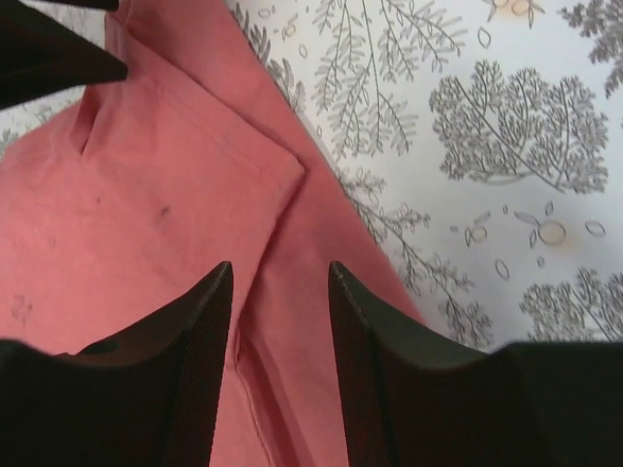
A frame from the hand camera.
Taken left-right from the claw, the red cloth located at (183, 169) is located 58 millimeters left.
The approach depth from the fingertips to the red cloth is about 97 millimeters.
